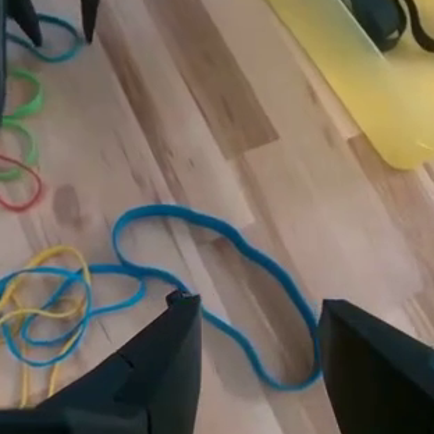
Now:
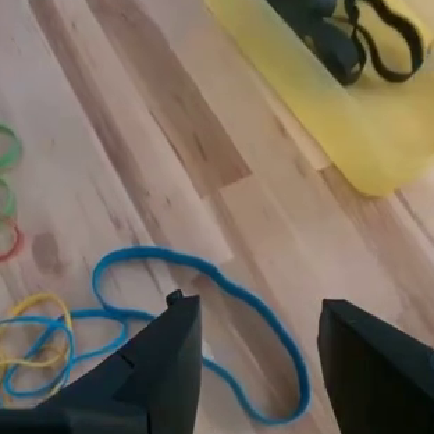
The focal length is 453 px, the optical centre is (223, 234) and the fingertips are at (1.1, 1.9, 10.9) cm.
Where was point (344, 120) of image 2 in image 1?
[377, 89]
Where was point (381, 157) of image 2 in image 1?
[413, 130]
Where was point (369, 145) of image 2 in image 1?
[403, 114]
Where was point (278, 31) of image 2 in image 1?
out of view
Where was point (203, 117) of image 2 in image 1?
[233, 79]
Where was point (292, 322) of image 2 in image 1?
[311, 291]
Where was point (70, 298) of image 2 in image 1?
[89, 252]
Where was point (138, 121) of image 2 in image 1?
[166, 80]
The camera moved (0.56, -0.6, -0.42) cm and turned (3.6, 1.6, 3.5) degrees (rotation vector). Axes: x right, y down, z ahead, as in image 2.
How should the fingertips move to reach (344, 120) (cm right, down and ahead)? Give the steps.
Match in image 1: (377, 89)
Lens distortion: small
Corrected for the turn = (377, 89) rotated by (-3.6, -1.6, -3.5) degrees = (352, 112)
Parallax in x = 352 - 344 = 8 px, too small to triangulate
Estimated depth ≈ 29.7 cm
Right of the camera = (x - centre x) * depth / focal length = (344 - 223) * 29.7 / 453 = 7.9 cm
Down from the camera = (y - centre y) * depth / focal length = (120 - 234) * 29.7 / 453 = -7.5 cm
From the fingertips = (right, down, depth) - fingertips = (7.9, -7.5, 29.7) - (1.1, 1.9, 10.9) = (6.8, -9.4, 18.8) cm
Would closing now pinch that exact spot? no
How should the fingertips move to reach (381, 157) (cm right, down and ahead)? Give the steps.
Match in image 1: (413, 130)
Lens distortion: small
Corrected for the turn = (413, 130) rotated by (-3.6, -1.6, -3.5) degrees = (390, 150)
Parallax in x = 390 - 381 = 9 px, too small to triangulate
Estimated depth ≈ 28.3 cm
Right of the camera = (x - centre x) * depth / focal length = (381 - 223) * 28.3 / 453 = 9.9 cm
Down from the camera = (y - centre y) * depth / focal length = (157 - 234) * 28.3 / 453 = -4.8 cm
From the fingertips = (right, down, depth) - fingertips = (9.9, -4.8, 28.3) - (1.1, 1.9, 10.9) = (8.8, -6.7, 17.4) cm
Would closing now pinch that exact spot? no
